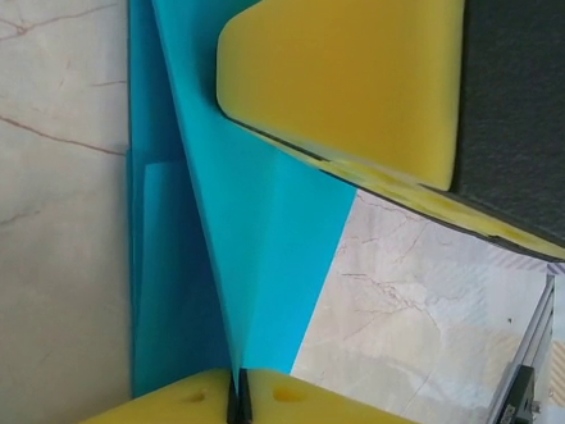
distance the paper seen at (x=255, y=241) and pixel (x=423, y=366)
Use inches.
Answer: Straight line: 5.7 inches.
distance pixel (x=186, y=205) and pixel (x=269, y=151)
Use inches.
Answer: Straight line: 1.0 inches.
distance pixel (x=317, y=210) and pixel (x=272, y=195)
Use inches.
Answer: Straight line: 0.8 inches.
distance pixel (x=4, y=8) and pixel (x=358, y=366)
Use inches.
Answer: Straight line: 5.5 inches.
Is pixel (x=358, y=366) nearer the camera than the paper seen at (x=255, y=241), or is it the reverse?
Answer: The paper seen at (x=255, y=241) is closer.
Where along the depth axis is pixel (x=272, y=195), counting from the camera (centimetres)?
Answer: Roughly 10.9 centimetres from the viewpoint.
